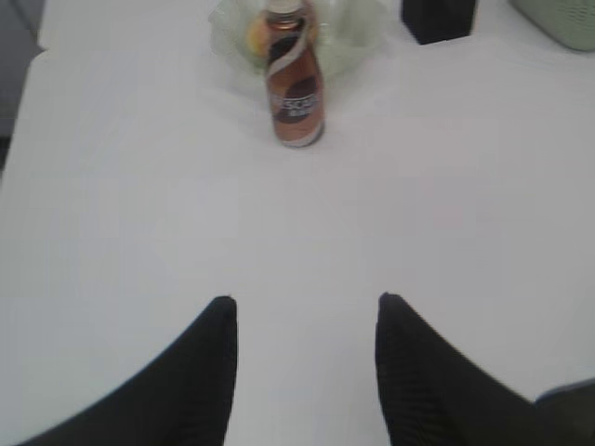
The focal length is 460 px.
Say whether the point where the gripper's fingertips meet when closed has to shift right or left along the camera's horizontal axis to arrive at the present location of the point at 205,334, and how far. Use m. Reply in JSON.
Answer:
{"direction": "left", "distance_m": 0.021}

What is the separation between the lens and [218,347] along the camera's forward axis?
9.6cm

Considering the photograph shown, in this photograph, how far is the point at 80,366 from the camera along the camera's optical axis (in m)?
0.362

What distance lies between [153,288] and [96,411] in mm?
346

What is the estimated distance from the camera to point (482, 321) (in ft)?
1.190

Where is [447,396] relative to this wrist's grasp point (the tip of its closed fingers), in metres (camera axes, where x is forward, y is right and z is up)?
(-0.046, 0.022, 0.001)

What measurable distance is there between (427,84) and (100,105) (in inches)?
15.60

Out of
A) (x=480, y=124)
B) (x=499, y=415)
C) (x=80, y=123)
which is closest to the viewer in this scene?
(x=499, y=415)

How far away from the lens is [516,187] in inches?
17.39

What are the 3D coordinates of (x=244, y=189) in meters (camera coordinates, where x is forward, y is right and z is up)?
(0.465, -0.056, 0.020)

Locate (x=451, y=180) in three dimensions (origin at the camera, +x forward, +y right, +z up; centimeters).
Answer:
(45.4, 15.1, 2.7)

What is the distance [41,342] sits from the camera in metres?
0.377

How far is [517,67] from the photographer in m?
0.555

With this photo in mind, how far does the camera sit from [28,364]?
36.6 cm

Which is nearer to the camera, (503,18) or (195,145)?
(195,145)

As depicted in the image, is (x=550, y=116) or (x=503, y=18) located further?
(x=503, y=18)

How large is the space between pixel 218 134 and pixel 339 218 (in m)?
0.182

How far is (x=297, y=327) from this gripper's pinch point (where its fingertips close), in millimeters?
257

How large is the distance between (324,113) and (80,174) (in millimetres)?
276

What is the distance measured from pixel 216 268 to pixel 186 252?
0.035 m

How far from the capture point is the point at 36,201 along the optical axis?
473 millimetres

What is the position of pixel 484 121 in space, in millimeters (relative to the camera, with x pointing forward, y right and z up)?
(502, 203, 95)

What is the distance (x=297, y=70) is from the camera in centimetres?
42.2

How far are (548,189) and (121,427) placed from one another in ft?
1.509

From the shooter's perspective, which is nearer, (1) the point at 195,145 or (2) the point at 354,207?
(2) the point at 354,207

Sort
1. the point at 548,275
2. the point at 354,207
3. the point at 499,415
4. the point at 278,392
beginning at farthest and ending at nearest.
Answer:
the point at 354,207 → the point at 548,275 → the point at 278,392 → the point at 499,415

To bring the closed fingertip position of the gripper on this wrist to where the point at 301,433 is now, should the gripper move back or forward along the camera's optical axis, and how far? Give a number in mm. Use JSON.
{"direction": "forward", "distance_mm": 201}
